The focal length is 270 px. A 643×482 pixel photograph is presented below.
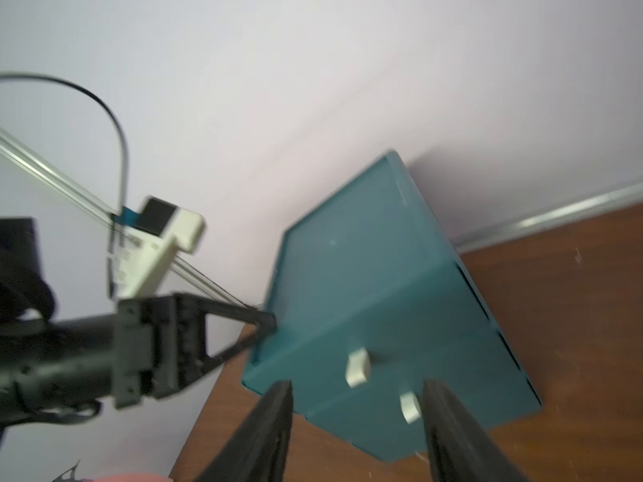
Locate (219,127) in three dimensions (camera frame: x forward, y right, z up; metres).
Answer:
(0.472, -0.168, 0.179)

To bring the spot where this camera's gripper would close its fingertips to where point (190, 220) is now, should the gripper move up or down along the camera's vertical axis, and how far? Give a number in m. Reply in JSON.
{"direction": "up", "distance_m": 0.068}

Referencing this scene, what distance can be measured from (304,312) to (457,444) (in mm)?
161

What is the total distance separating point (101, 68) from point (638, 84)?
734 millimetres

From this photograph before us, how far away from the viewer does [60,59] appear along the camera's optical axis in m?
0.486

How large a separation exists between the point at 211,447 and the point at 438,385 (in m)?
0.668

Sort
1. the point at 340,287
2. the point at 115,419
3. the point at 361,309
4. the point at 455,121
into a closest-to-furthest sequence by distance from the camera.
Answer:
the point at 361,309
the point at 340,287
the point at 455,121
the point at 115,419

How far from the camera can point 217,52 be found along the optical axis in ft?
1.278

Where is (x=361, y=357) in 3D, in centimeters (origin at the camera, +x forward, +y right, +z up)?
(18.6, 2.9, -7.6)

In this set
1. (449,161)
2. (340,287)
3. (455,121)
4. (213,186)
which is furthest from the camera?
(213,186)

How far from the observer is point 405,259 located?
0.172 m

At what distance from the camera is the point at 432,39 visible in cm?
29.6

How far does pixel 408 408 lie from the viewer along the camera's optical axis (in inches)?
8.61

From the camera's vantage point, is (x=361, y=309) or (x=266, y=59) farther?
(x=266, y=59)

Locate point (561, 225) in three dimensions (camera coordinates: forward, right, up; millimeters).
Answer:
(337, 322, 19)

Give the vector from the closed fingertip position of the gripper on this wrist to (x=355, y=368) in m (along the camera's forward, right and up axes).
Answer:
(0.088, 0.015, -0.030)

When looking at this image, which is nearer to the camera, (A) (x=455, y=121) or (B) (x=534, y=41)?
(B) (x=534, y=41)

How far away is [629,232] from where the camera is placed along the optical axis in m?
0.276

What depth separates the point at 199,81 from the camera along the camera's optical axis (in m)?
0.429

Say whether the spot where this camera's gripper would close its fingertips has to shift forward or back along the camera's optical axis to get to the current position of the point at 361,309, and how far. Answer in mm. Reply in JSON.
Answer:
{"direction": "forward", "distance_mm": 76}

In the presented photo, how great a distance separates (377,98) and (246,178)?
283 mm

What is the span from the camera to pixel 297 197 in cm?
51.5

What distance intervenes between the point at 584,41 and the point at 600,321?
0.266 meters

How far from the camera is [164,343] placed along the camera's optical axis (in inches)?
7.86

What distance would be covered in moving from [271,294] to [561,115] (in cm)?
38.9

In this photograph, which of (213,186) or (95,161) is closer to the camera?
(213,186)

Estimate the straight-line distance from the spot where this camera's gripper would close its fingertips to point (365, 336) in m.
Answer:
0.091
